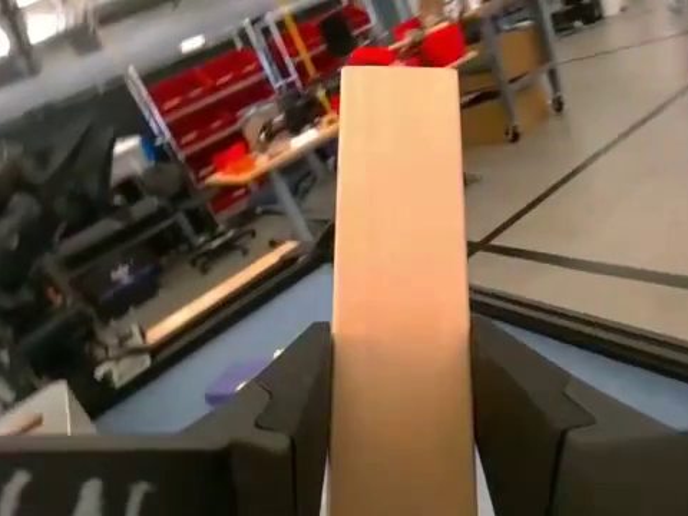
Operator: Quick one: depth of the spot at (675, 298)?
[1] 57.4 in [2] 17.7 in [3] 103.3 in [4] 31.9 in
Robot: [1]
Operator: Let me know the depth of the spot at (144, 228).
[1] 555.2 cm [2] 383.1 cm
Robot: [2]
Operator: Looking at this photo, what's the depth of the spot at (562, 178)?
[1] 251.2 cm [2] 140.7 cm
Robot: [1]
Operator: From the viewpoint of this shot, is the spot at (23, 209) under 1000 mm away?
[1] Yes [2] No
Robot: [1]
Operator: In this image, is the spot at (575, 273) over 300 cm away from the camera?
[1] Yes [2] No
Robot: [2]
